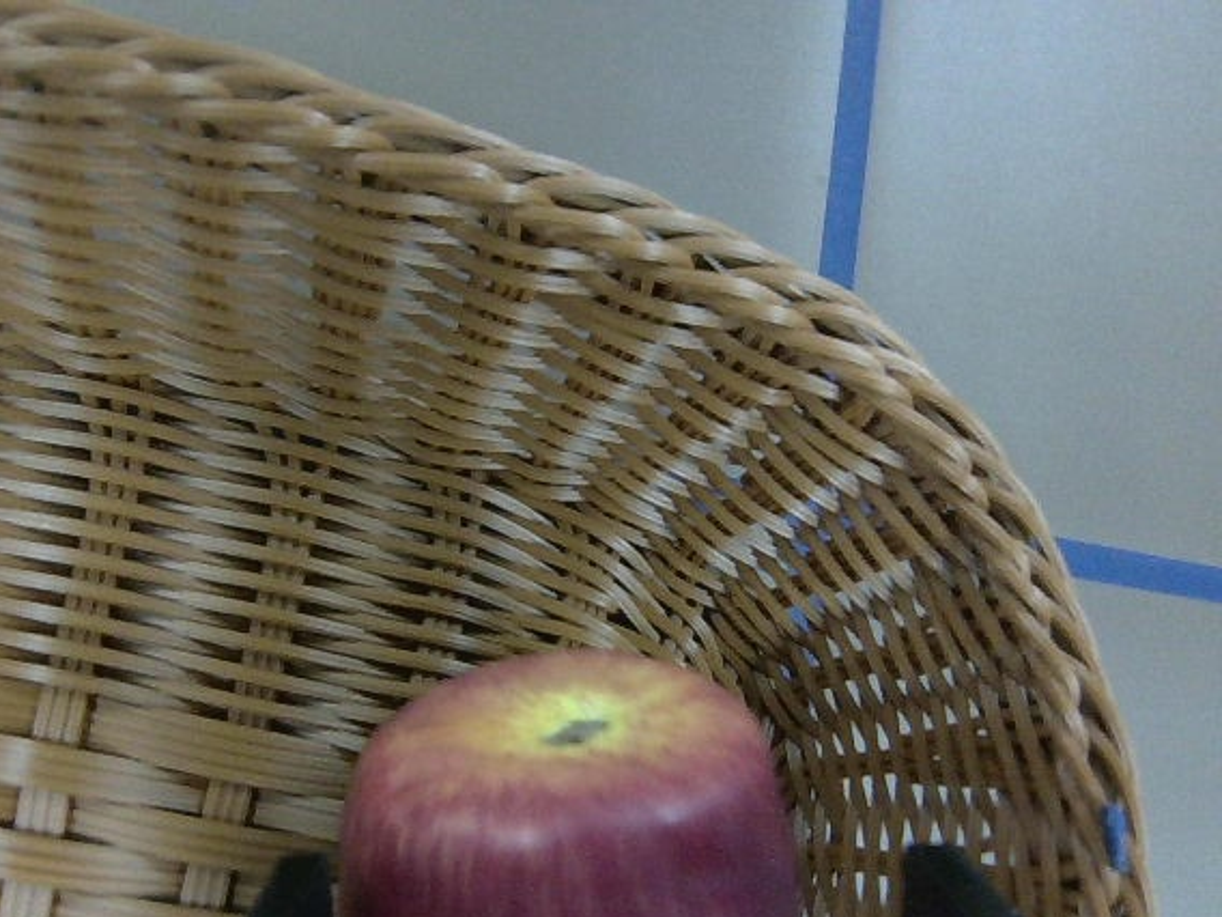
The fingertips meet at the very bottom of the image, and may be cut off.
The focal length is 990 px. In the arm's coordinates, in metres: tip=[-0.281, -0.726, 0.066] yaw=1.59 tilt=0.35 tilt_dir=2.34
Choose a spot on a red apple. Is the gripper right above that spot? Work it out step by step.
Red apple: at (569, 855)
Where the gripper would land: (608, 880)
Offset right in the picture ≈ -0.006 m
Offset up in the picture ≈ 0.003 m
Picture right, in the arm's axes = (cos(yaw), sin(yaw)) = (cos(1.59), sin(1.59)) = (-0.019, 1.000)
Picture up, in the arm's axes = (-sin(yaw), cos(yaw)) = (-1.000, -0.019)
Move = offset right × picture right + offset up × picture up = -0.006 × (-0.019, 1.000) + 0.003 × (-1.000, -0.019) = (-0.003, -0.006) m
Goal = tip + move = (-0.281, -0.726) + (-0.003, -0.006) = (-0.284, -0.732) m
Length of the move = √((-0.003)² + (-0.006)²) = 0.007 m
Lined up (within 0.02 m)? 0.007 < 0.02, so yes
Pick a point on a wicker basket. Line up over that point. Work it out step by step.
Wicker basket: at (278, 399)
Where the gripper would land: (608, 880)
Offset right in the picture ≈ -0.053 m
Offset up in the picture ≈ 0.089 m
Picture right, in the arm's axes = (cos(yaw), sin(yaw)) = (cos(1.59), sin(1.59)) = (-0.019, 1.000)
Picture up, in the arm's axes = (-sin(yaw), cos(yaw)) = (-1.000, -0.019)
Move = offset right × picture right + offset up × picture up = -0.053 × (-0.019, 1.000) + 0.089 × (-1.000, -0.019) = (-0.088, -0.055) m
Goal = tip + move = (-0.281, -0.726) + (-0.088, -0.055) = (-0.369, -0.781) m
Length of the move = √((-0.088)² + (-0.055)²) = 0.104 m
Lined up already (within 0.02 m)? 0.104 ≥ 0.02, so no
